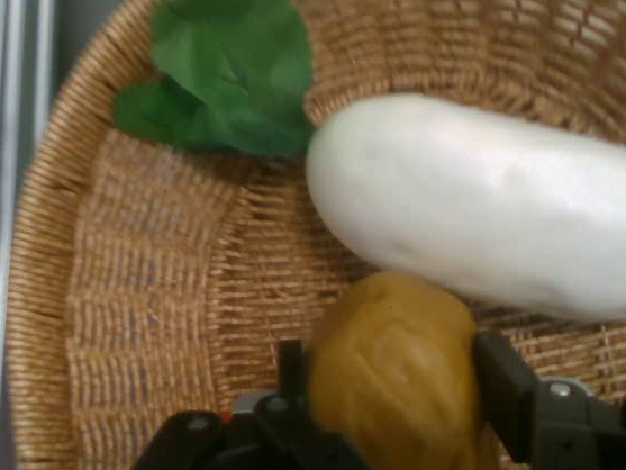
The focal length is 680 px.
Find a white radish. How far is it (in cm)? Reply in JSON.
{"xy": [497, 207], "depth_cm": 20.1}
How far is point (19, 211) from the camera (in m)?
0.242
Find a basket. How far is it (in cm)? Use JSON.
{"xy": [165, 264], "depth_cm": 28.3}
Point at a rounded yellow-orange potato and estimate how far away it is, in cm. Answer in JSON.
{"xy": [392, 376], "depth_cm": 16.2}
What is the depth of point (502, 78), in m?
0.253
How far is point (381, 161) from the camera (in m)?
0.215
